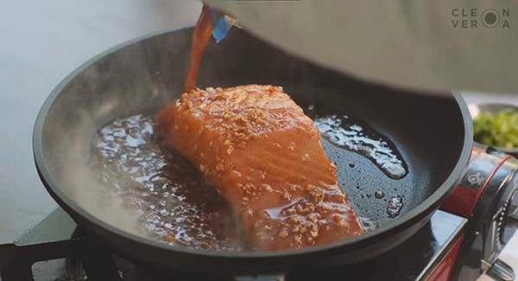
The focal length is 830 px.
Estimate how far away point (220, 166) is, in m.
0.558
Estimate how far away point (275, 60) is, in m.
0.705
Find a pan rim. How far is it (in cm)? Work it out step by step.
Location: (154, 244)
Edges: (36, 161), (440, 202)
Span in the image = √((440 − 36)² + (202 − 161)²) = 406 px
Physical span ≈ 23.7 cm
Depth = focal length × physical span ÷ span in the image = 830 × 23.7 ÷ 406 = 48.5 cm
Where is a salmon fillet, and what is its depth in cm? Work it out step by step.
Location: (262, 164)
Edges: (183, 93), (342, 239)
Span in the image = √((342 − 183)² + (239 − 93)²) = 216 px
Physical span ≈ 14.5 cm
Depth = focal length × physical span ÷ span in the image = 830 × 14.5 ÷ 216 = 55.7 cm
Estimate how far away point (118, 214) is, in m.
0.554
